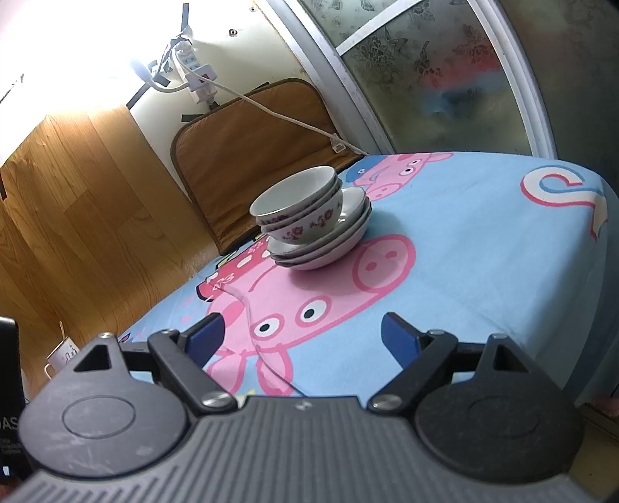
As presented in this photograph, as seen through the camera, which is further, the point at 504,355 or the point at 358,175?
the point at 358,175

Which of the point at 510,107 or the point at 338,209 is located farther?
the point at 510,107

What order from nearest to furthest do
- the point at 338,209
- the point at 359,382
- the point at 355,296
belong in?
the point at 359,382 → the point at 355,296 → the point at 338,209

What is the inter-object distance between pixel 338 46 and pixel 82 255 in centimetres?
75.7

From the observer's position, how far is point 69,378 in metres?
0.052

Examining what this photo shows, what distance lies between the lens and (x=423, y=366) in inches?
2.78

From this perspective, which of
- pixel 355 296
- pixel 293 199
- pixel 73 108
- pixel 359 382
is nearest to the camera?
pixel 359 382

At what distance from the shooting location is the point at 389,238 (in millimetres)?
254

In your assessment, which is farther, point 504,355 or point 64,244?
point 64,244

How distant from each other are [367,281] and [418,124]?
460mm

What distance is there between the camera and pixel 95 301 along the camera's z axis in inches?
22.01

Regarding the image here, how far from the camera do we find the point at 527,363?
63 millimetres

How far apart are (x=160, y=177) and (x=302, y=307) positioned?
0.491 metres

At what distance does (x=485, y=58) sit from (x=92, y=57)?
0.801 metres

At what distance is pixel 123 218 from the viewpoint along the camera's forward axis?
0.553m

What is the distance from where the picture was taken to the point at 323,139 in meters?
0.654

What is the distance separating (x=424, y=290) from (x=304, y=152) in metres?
0.530

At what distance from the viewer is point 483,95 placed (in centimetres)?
34.2

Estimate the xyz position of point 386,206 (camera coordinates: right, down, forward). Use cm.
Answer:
(9.3, -4.7, 30.8)

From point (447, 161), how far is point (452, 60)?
20.5 centimetres

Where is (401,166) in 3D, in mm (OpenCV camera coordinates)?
(144, -119, 388)

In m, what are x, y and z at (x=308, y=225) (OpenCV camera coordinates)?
(0.005, -0.020, 0.247)

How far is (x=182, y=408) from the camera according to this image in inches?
2.04
